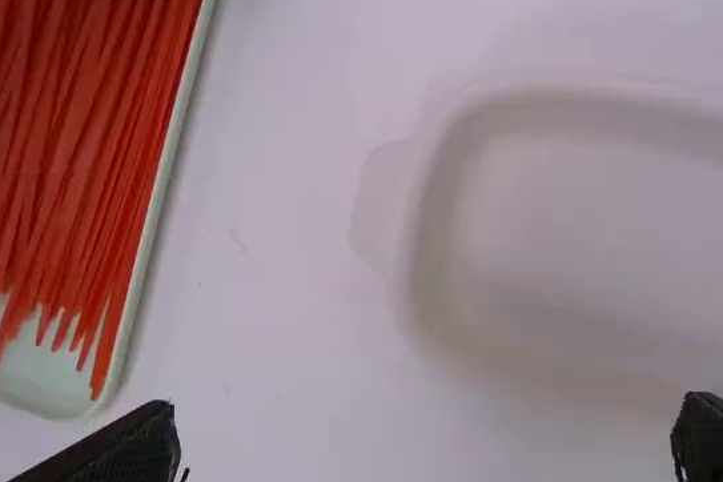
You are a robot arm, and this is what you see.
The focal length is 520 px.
Test item: indicate whether the white dish at (625, 244) is located left or right of the gripper.
A: left B: right

B

would 4 in of forward travel leave the gripper short of the white dish at (625, 244)
A: No B: Yes

B

